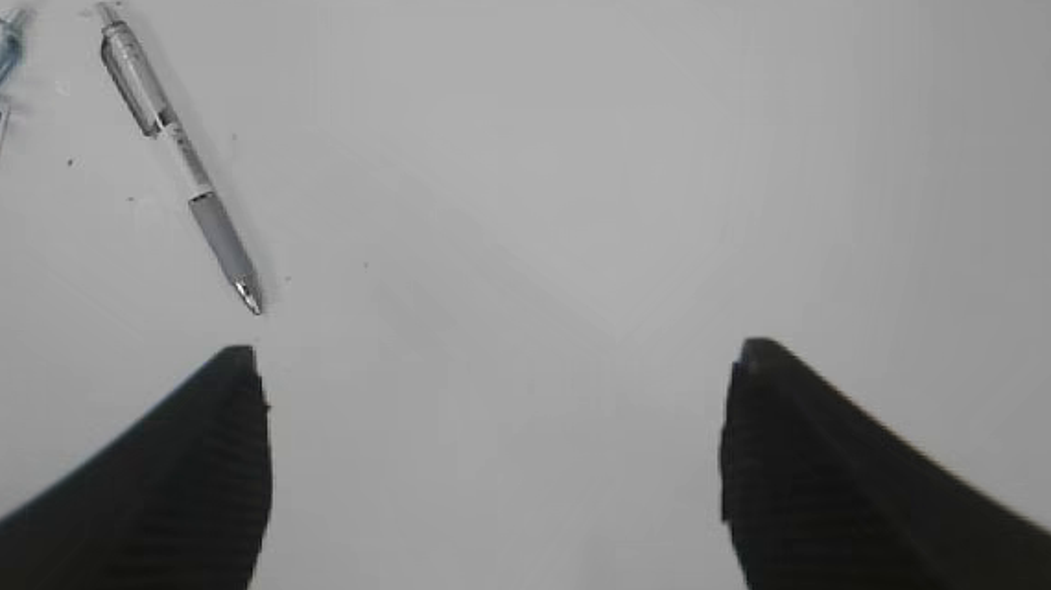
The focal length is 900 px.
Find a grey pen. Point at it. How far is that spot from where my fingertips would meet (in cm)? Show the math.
Where the fingertips would meet: at (492, 369), depth ≈ 12.1 cm
Grey pen: at (122, 56), depth ≈ 38.9 cm
Forward = object depth − fingertip depth = 38.9 − 12.1 = 26.8 cm
Right of the fingertips ≈ -16.0 cm
Down from the fingertips ≈ -7.8 cm
Distance = √(forward² + right² + down²) = √(26.8² + (-16.0)² + (-7.8)²) = 32.2 cm
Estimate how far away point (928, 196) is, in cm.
43.3
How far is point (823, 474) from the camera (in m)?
0.089
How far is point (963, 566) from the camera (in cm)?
7.0
